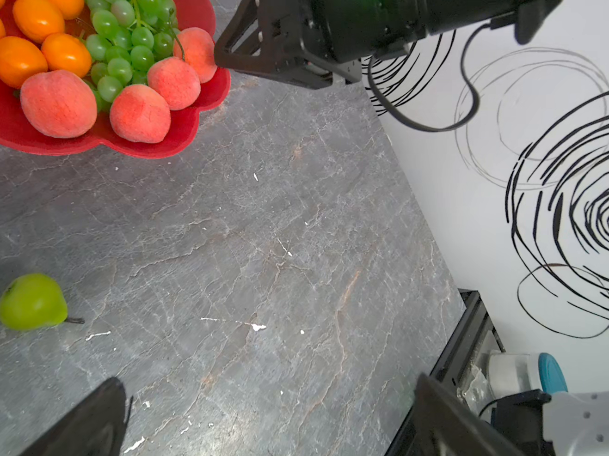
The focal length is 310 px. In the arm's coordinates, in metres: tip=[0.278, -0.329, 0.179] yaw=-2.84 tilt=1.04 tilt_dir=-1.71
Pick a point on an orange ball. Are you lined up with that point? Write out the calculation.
Orange ball: pixel (38, 15)
Where the gripper would land, going straight down: (125, 378)
Gap right in the image: about -0.109 m
Gap up in the image: about 0.232 m
Image right, in the arm's axes = (cos(yaw), sin(yaw)) = (cos(-2.84), sin(-2.84)) = (-0.955, -0.297)
Image up, in the arm's axes = (-sin(yaw), cos(yaw)) = (0.297, -0.955)
Move = gap right * image right + gap up * image up = -0.109 * (-0.955, -0.297) + 0.232 * (0.297, -0.955) = (0.173, -0.189) m
New position = tip + move = (0.278, -0.329) + (0.173, -0.189) = (0.451, -0.518) m
Distance to move = sqrt(0.173^2 + (-0.189)^2) = 0.256 m
Lined up (within 0.02 m)? 0.256 >= 0.02, so no
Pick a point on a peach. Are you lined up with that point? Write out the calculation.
Peach: pixel (59, 110)
Where the gripper would land, going straight down: (125, 378)
Gap right in the image: about -0.078 m
Gap up in the image: about 0.146 m
Image right, in the arm's axes = (cos(yaw), sin(yaw)) = (cos(-2.84), sin(-2.84)) = (-0.955, -0.297)
Image up, in the arm's axes = (-sin(yaw), cos(yaw)) = (0.297, -0.955)
Move = gap right * image right + gap up * image up = -0.078 * (-0.955, -0.297) + 0.146 * (0.297, -0.955) = (0.118, -0.116) m
New position = tip + move = (0.278, -0.329) + (0.118, -0.116) = (0.396, -0.445) m
Distance to move = sqrt(0.118^2 + (-0.116)^2) = 0.165 m
Lined up (within 0.02 m)? 0.165 >= 0.02, so no
